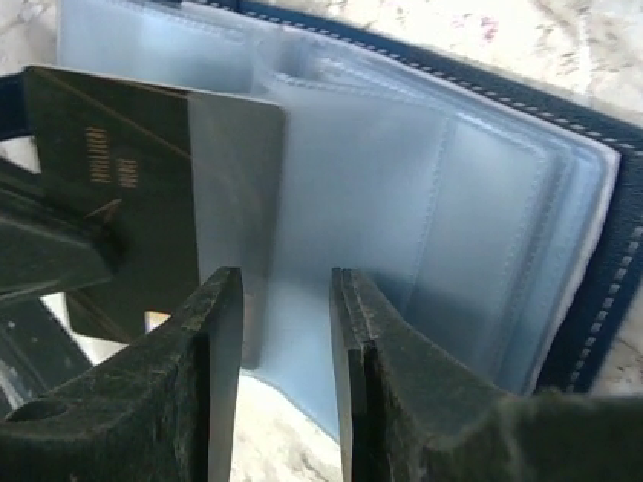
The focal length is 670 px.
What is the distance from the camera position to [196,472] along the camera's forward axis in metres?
0.089

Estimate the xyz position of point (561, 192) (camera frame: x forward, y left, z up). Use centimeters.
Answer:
(11.6, -4.2, 0.9)

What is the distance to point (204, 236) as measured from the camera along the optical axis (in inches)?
6.20

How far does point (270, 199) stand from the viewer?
0.499 ft

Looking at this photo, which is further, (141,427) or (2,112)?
(2,112)

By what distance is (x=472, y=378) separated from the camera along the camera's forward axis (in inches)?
3.38

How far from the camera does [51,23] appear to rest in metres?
0.213

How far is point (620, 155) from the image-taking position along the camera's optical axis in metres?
0.112

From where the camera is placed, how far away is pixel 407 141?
13.1cm

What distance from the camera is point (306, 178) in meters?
0.146

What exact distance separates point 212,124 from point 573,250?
0.077m

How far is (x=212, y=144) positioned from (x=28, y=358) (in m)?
0.204

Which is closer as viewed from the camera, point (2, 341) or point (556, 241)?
point (556, 241)

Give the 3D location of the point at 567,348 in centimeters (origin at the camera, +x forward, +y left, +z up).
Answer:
(12.7, -4.6, -2.0)

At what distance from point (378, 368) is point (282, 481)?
13.5 centimetres

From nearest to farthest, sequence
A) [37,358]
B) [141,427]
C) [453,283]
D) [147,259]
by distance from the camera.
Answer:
[141,427]
[453,283]
[147,259]
[37,358]

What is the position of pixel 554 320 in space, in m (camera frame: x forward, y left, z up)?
(0.123, -0.043, -0.015)

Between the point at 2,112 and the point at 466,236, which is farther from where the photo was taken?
the point at 2,112

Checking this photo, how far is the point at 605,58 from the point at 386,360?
0.067 m

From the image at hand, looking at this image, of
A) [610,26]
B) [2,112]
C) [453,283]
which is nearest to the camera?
[610,26]

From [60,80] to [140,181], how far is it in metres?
0.028

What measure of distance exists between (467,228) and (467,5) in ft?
0.142

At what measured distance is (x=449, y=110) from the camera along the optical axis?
12.5 cm
